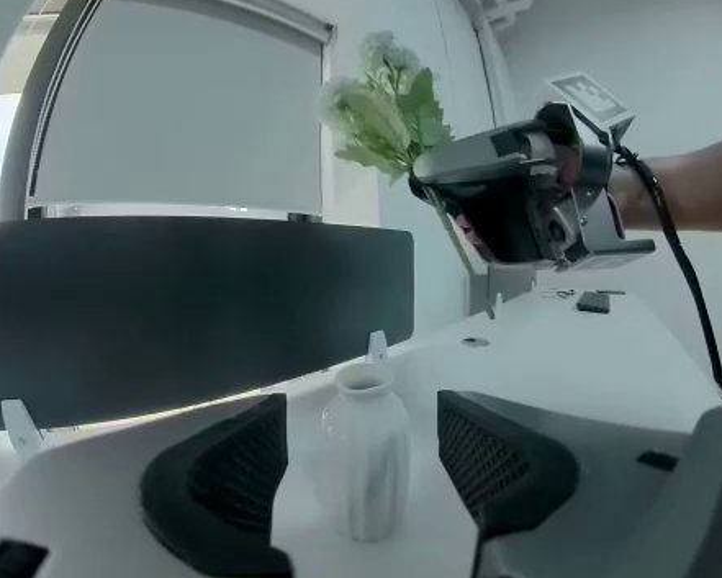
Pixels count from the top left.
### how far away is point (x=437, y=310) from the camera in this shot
0.763 m.

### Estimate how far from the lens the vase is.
0.133 m.

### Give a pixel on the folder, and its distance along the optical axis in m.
Folder not found.

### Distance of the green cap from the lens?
No green cap in this image.

